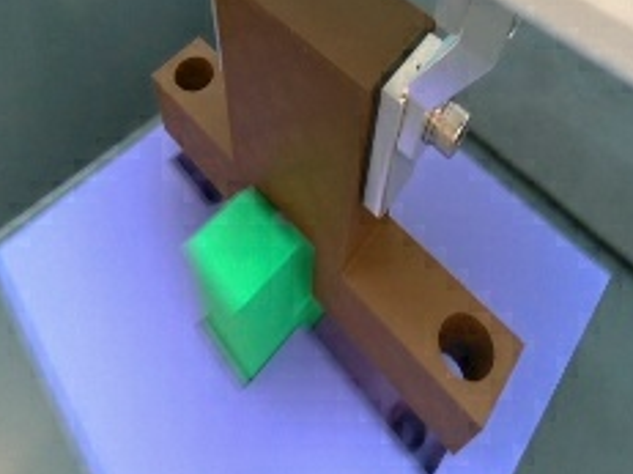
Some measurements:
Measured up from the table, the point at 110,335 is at 0.0 cm.
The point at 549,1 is 15.3 cm above the table.
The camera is 18.9 cm above the table.
